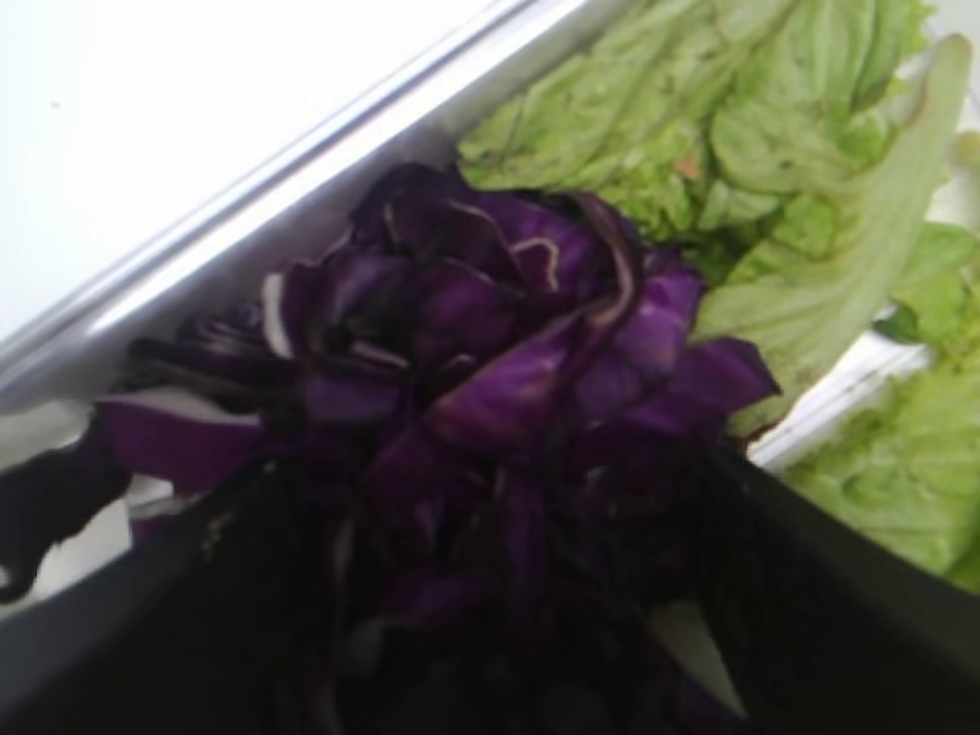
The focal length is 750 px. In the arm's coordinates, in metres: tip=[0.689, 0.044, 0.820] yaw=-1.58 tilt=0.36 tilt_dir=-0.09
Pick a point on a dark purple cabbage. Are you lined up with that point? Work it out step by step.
Dark purple cabbage: pixel (490, 351)
Going straight down, the gripper lands at: (497, 500)
Offset right in the image ≈ -0.001 m
Offset up in the image ≈ 0.025 m
Image right, in the arm's axes = (cos(yaw), sin(yaw)) = (cos(-1.58), sin(-1.58)) = (-0.009, -1.000)
Image up, in the arm's axes = (-sin(yaw), cos(yaw)) = (1.000, -0.009)
Move = offset right × image right + offset up × image up = -0.001 × (-0.009, -1.000) + 0.025 × (1.000, -0.009) = (0.025, 0.001) m
Target = tip + move = (0.689, 0.044) + (0.025, 0.001) = (0.714, 0.045) m
Length of the move = √(0.025² + 0.001²) = 0.025 m
Lined up (within 0.02 m)? 0.025 ≥ 0.02, so no
